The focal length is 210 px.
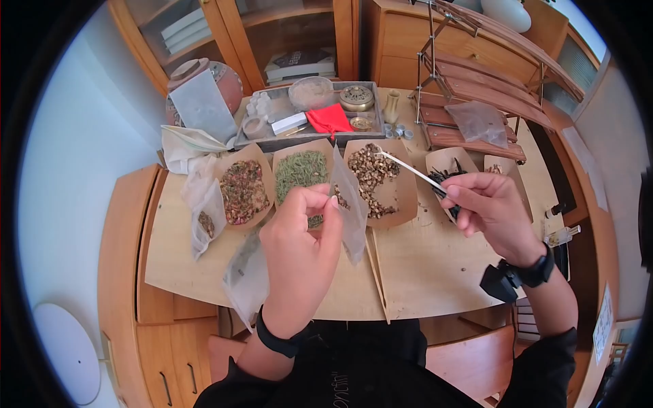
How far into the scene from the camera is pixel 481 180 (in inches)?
7.27

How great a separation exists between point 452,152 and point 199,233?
1.625 feet

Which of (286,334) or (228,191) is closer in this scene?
(286,334)

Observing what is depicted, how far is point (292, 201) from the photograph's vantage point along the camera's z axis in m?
0.17

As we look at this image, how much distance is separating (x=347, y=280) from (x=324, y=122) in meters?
0.29

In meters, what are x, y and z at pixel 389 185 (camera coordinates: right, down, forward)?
(0.097, -0.063, 0.367)

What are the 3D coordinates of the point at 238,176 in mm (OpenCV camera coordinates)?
(-193, -86, 377)

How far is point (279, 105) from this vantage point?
1.476ft

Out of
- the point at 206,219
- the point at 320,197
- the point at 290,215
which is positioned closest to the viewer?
the point at 290,215

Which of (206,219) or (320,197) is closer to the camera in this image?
(320,197)

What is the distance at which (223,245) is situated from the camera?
34.0cm

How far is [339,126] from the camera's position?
1.254 ft

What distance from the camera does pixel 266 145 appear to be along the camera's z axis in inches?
15.36

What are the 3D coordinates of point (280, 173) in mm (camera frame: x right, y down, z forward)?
(-99, -85, 361)

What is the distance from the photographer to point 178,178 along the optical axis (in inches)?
15.88

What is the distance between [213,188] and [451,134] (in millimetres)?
472

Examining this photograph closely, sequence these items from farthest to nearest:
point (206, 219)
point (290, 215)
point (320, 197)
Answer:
point (206, 219) → point (320, 197) → point (290, 215)

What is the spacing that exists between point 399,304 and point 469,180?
21.6cm

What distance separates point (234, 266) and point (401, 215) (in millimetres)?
286

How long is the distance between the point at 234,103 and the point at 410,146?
1.353 ft

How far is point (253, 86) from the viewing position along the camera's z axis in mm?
602

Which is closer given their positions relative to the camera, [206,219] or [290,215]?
[290,215]

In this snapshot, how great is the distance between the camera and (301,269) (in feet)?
0.54
